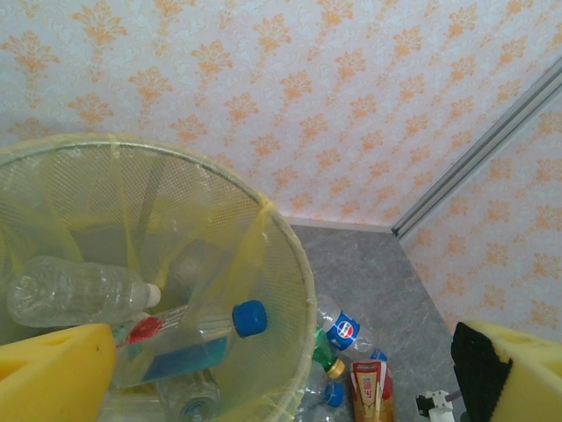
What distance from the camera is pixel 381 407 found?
1.582ft

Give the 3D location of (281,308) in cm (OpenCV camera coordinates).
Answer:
(0.4, 8.5, 30.5)

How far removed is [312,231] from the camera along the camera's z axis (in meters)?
0.781

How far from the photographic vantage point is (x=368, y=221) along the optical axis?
920 millimetres

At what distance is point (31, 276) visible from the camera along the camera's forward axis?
12.00 inches

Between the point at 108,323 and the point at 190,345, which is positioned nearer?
the point at 190,345

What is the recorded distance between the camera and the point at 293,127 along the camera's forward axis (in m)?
0.620

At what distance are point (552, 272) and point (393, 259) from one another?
30.7 centimetres

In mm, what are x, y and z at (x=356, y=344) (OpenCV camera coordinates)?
(128, 214, 557)

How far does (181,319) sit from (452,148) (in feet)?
2.337

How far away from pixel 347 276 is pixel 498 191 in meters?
0.386

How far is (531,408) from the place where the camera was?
65 millimetres

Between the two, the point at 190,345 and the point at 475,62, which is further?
the point at 475,62

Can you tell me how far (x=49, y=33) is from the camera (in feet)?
1.364

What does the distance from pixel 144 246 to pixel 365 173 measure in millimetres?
530

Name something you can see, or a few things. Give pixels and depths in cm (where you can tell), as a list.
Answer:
- yellow-capped green bottle (327, 356): 52.1 cm
- blue-capped bottle (206, 330): 31.3 cm
- bin (290, 265): 30.3 cm
- Pepsi bottle (347, 330): 56.2 cm
- clear bottle (75, 293)

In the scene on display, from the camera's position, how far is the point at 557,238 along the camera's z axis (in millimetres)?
655

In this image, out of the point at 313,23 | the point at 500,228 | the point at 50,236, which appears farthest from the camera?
the point at 500,228
